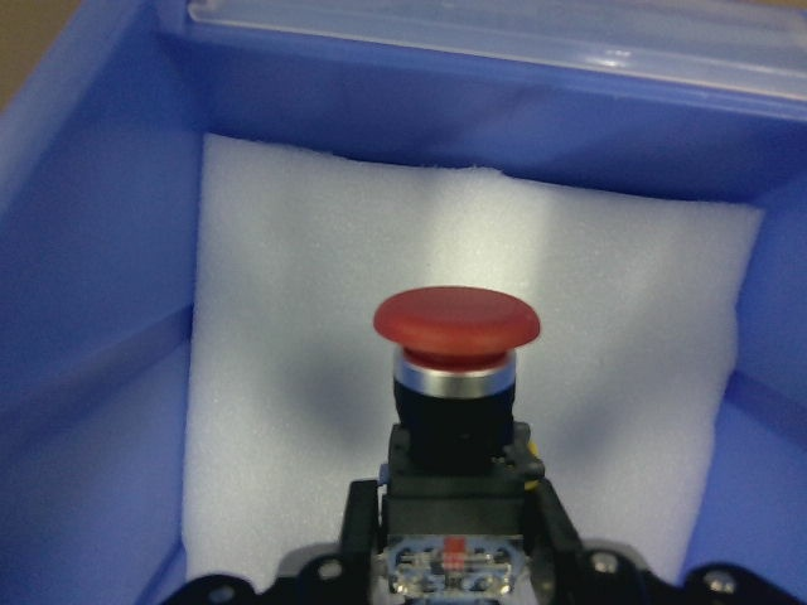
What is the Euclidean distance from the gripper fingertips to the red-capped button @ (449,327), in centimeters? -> 5.8
